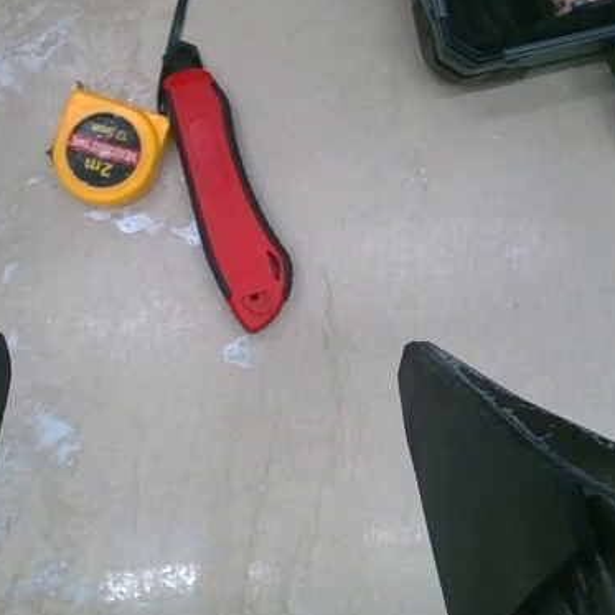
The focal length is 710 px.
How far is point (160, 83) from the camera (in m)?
0.390
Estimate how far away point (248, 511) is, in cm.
37.5
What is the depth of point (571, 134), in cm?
37.9
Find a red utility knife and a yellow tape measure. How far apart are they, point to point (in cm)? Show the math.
Red utility knife: pixel (251, 264), depth ≈ 36.4 cm
Yellow tape measure: pixel (109, 140), depth ≈ 37.4 cm
Gap across the image ≈ 9.8 cm
Depth gap = 37.4 - 36.4 = 1.0 cm
Straight-line distance = √(gap across the image² + depth gap²) = √(9.8² + 1.0²) = 9.9 cm
